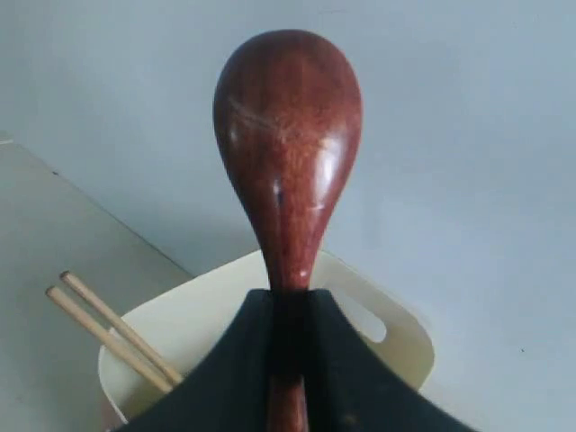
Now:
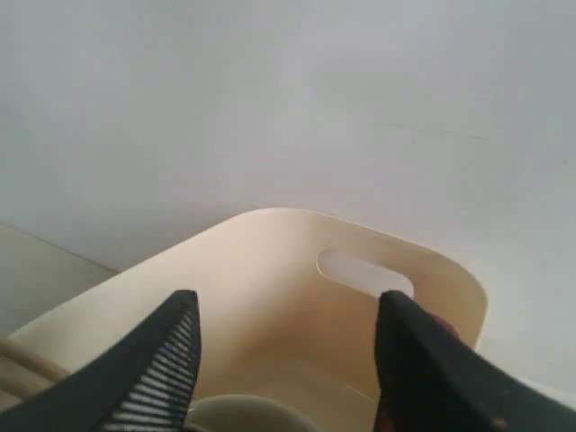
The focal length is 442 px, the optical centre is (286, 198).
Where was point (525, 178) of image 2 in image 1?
[483, 281]
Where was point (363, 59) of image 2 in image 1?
[393, 164]
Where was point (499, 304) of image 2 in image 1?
[444, 358]
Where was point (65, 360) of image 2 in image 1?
[148, 334]
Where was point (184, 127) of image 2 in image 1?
hidden
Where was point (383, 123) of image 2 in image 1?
[396, 211]
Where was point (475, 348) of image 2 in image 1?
[416, 392]
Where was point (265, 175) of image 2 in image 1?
hidden
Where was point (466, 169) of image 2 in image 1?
[445, 261]
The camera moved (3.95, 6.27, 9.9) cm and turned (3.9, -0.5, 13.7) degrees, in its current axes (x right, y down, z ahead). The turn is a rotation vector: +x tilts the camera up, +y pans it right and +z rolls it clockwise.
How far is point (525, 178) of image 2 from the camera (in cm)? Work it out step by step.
In image 1: (483, 281)
Lens distortion: small
Corrected for the turn = (483, 281) rotated by (-3.9, 0.5, -13.7) degrees = (508, 262)
Parallax in y = 262 − 178 = 84 px
Pixels from centre = 262 − 198 = 64 px
Depth = (focal length × move down − pixels from centre × move ahead) ÷ parallax = (442 × 6.27 − 64 × 9.9) ÷ 84 = (2771.34 − 633.6) ÷ 84 = 2137.74 ÷ 84 = 25.4 cm
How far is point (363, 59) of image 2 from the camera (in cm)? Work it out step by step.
In image 1: (393, 164)
Lens distortion: small
Corrected for the turn = (393, 164) rotated by (-3.9, 0.5, -13.7) degrees = (389, 169)
Parallax in y = 169 − 59 = 110 px
Pixels from centre = 169 − 198 = -29 px
Depth = (focal length × move down − pixels from centre × move ahead) ÷ parallax = (442 × 6.27 − (-29) × 9.9) ÷ 110 = (2771.34 − (-287.1)) ÷ 110 = 3058.44 ÷ 110 = 27.8 cm
